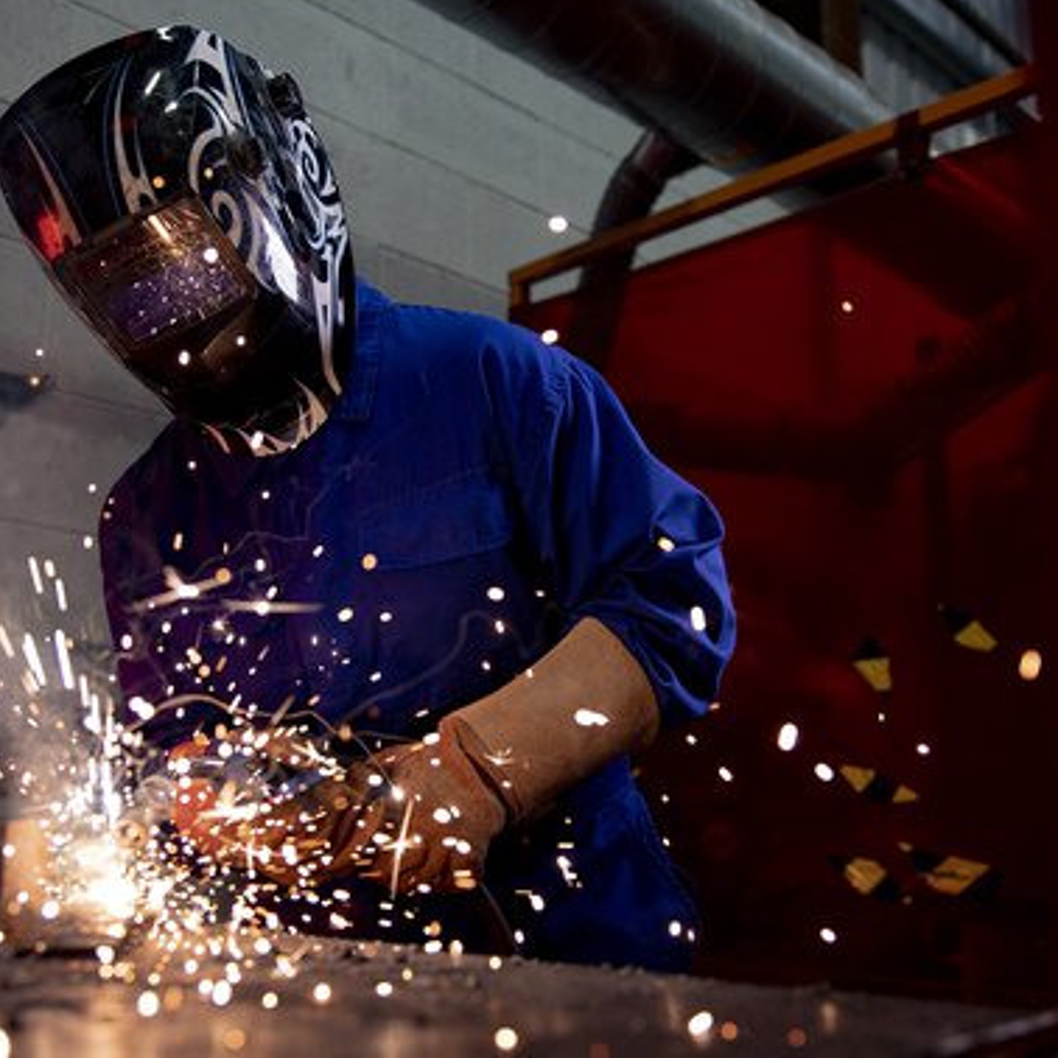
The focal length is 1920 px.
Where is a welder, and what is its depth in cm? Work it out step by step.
Location: (376, 513)
Endpoints: (74, 60), (670, 967)
Size in the image = √((670 − 74)² + (967 − 60)²) = 1085 px
Real size ≈ 81.3 cm
Depth = focal length × real size ÷ size in the image = 1920 × 81.3 ÷ 1085 = 143.9 cm
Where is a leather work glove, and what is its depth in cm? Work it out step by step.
Location: (482, 768)
Endpoints: (312, 877), (642, 670)
Size in the image = √((642 − 312)² + (877 − 670)²) = 390 px
Real size ≈ 27.0 cm
Depth = focal length × real size ÷ size in the image = 1920 × 27.0 ÷ 390 = 132.9 cm
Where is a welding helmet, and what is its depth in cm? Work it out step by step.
Location: (191, 228)
Endpoints: (85, 54), (314, 429)
Size in the image = √((314 − 85)² + (429 − 54)²) = 439 px
Real size ≈ 31.7 cm
Depth = focal length × real size ÷ size in the image = 1920 × 31.7 ÷ 439 = 138.6 cm
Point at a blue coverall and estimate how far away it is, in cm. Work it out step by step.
Location: (438, 586)
Endpoints: (174, 424), (689, 905)
Size in the image = √((689 − 174)² + (905 − 424)²) = 705 px
Real size ≈ 54.1 cm
Depth = focal length × real size ÷ size in the image = 1920 × 54.1 ÷ 705 = 147.3 cm
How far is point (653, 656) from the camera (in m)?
1.381
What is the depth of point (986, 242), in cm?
197.4
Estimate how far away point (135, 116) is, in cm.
136.0
